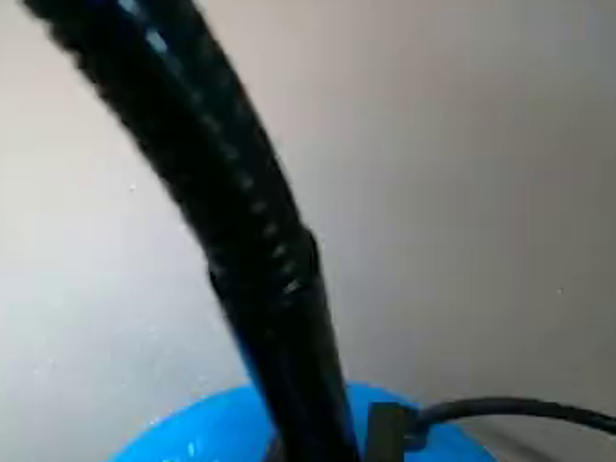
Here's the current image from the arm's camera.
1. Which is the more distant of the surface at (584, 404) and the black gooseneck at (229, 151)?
the surface at (584, 404)
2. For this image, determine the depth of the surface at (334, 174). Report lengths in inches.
9.8in
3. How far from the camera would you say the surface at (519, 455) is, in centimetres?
18.6cm
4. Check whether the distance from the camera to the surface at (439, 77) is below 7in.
no
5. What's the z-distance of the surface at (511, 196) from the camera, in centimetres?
22.8cm
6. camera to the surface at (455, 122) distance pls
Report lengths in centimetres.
24.9cm
